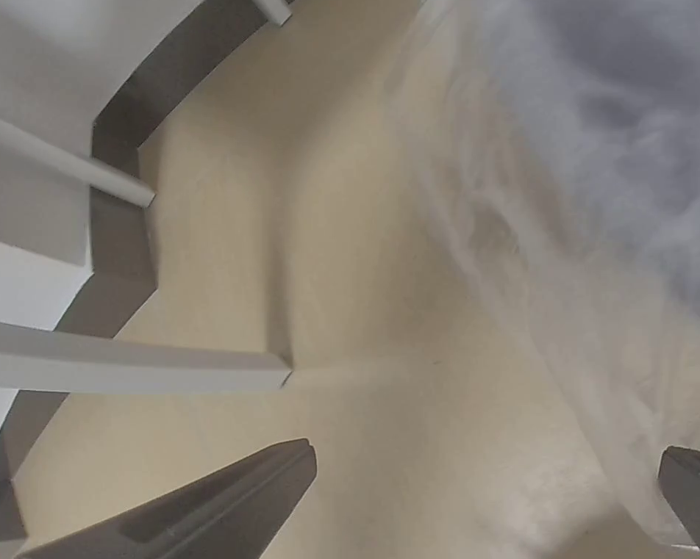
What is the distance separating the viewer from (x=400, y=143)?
362mm

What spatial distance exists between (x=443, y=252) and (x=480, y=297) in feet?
0.170

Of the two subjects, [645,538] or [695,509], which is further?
[645,538]

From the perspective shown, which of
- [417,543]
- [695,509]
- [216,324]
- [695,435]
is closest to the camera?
[695,509]

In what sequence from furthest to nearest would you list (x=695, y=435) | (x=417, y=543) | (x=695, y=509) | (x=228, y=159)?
1. (x=228, y=159)
2. (x=417, y=543)
3. (x=695, y=435)
4. (x=695, y=509)

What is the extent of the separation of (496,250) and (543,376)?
0.110m

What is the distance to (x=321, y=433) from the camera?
0.350m

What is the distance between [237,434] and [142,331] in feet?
0.727

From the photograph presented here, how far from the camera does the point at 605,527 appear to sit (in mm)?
212

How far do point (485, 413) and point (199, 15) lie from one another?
637 mm

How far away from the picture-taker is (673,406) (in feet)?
0.669

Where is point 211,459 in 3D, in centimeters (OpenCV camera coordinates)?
(-16.4, 19.6, 41.7)

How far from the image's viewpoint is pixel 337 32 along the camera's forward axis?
18.13 inches

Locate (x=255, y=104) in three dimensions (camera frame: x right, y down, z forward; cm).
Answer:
(-13.7, -22.9, 50.1)

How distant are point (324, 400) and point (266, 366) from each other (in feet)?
0.199

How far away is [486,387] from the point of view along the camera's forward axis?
0.920 ft

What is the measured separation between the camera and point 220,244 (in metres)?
0.468

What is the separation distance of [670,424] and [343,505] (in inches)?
11.31

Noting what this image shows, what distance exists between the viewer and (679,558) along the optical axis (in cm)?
17.5

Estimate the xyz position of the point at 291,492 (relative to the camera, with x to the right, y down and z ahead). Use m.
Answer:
(-0.018, 0.054, 0.094)

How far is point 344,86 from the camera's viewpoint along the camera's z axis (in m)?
0.423

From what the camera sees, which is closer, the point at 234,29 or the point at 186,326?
the point at 186,326

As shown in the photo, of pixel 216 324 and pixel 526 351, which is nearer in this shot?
pixel 526 351
